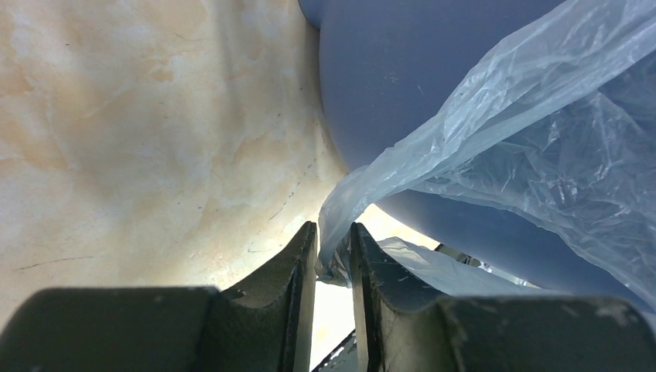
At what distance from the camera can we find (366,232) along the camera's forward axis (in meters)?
0.129

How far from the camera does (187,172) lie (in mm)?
135

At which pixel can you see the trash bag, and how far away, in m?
(503, 116), 0.106 m

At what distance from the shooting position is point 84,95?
0.103 meters

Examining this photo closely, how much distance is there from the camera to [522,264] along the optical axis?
12.4 cm

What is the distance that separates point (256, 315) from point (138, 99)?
0.096 meters

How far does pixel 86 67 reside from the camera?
102 mm

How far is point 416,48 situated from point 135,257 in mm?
129

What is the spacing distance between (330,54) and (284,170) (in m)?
0.062

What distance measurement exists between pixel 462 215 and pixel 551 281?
0.124 ft

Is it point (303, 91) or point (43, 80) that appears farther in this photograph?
point (303, 91)

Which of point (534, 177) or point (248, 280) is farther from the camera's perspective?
point (534, 177)

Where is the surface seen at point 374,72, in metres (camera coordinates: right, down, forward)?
(0.016, -0.044, 0.130)

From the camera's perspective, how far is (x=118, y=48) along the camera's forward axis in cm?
10.7

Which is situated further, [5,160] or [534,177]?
[534,177]

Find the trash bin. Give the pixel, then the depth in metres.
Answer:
(387, 77), 0.126 metres

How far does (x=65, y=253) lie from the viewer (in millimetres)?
110

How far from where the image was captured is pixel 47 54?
95mm

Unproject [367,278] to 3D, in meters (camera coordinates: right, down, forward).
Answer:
(0.010, 0.027, 0.097)
